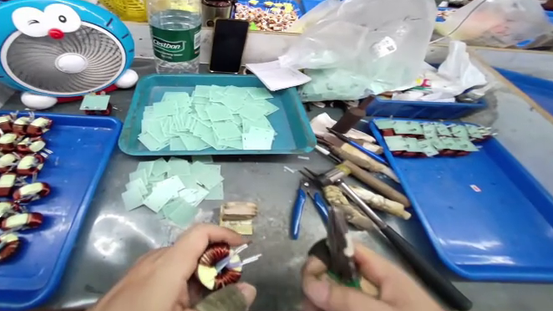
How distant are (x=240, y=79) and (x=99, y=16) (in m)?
0.32

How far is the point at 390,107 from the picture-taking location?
1.985ft

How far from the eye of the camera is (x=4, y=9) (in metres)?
0.24

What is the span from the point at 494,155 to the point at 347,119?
32.1 centimetres

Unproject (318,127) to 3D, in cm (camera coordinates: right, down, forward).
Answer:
(8.1, -7.8, 56.3)

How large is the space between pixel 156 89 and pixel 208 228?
41.6 cm

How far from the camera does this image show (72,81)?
381 mm

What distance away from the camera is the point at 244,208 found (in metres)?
0.40

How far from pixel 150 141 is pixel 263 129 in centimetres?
21.1

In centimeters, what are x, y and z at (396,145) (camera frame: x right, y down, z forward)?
(21.1, -3.2, 55.0)

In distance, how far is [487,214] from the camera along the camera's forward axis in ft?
1.89

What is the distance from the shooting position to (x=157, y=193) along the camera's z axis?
15.85 inches

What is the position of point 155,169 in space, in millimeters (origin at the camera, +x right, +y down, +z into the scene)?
(-195, 33, 422)

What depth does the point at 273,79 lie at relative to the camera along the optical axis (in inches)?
21.15

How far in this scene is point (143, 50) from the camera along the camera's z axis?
0.54 m

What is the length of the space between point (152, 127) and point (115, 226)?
0.21 m

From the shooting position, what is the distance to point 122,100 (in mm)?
482

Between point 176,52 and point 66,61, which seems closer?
point 66,61

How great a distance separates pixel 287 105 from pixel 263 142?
130 millimetres
